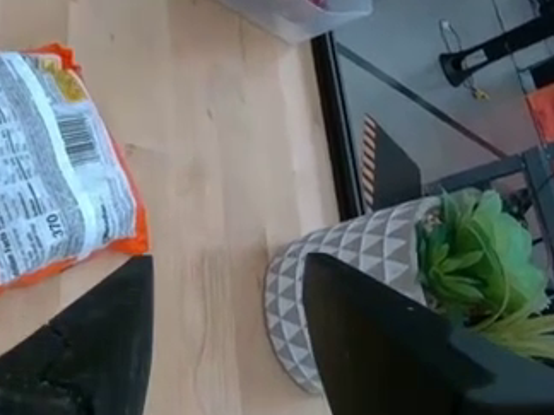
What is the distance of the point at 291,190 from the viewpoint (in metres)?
0.50

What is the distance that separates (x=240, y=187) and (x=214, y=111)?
0.07 metres

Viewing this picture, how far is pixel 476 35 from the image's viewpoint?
4.46m

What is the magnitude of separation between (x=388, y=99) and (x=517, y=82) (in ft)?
7.05

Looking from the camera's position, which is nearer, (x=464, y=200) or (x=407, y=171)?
(x=464, y=200)

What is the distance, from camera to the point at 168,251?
367mm

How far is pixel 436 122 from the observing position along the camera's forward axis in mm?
3360

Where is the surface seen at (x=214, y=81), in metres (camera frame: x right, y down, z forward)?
(-0.053, -0.106, 0.461)

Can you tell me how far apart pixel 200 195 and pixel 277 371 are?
141mm

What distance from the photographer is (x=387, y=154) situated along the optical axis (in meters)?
2.72

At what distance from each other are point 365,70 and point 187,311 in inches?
102.89

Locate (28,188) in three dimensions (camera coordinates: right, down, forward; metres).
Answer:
(-0.125, -0.009, 0.262)

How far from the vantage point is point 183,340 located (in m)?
0.36

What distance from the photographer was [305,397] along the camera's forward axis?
1.433 ft

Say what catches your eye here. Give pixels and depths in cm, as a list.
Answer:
- red-silver packet (16,178): 25.9 cm
- potted plant (387,250): 37.1 cm

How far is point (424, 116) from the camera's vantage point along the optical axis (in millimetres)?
3243

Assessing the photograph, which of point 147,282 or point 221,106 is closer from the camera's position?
point 147,282

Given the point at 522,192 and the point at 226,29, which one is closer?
the point at 226,29
